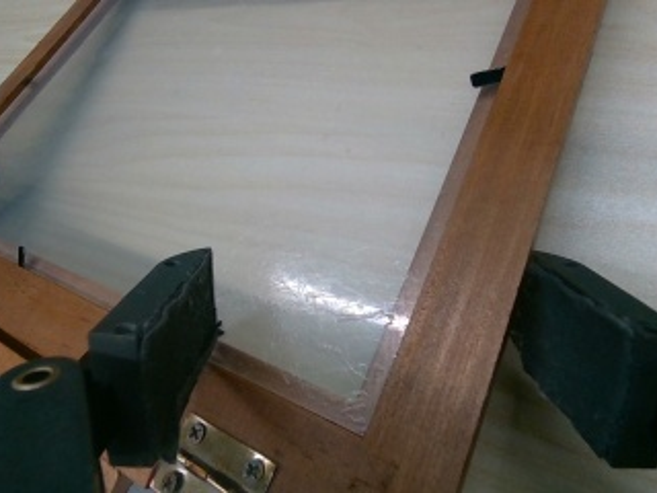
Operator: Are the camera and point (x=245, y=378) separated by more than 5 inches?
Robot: nope
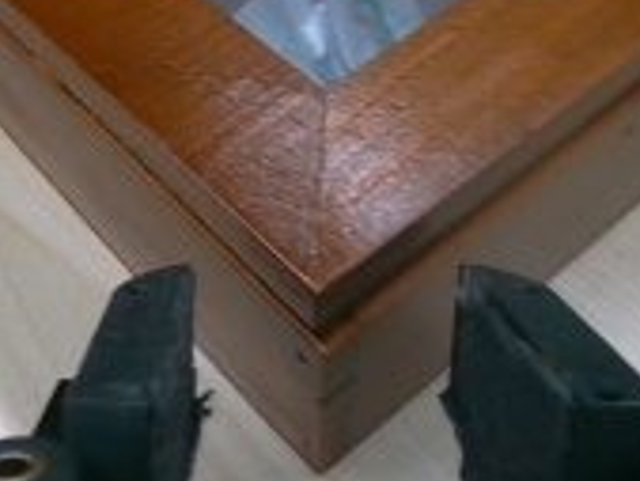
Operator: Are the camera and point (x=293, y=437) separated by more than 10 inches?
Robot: nope
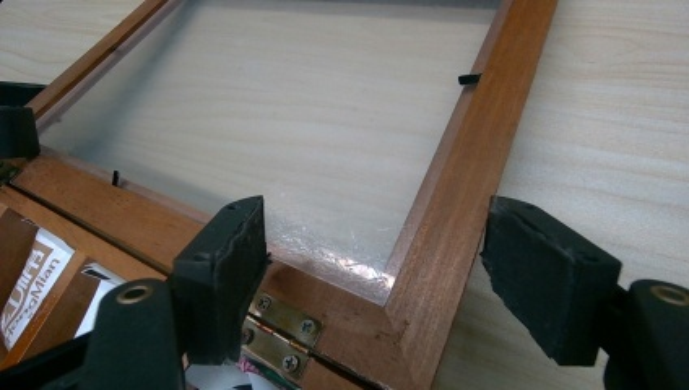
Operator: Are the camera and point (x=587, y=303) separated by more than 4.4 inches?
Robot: nope
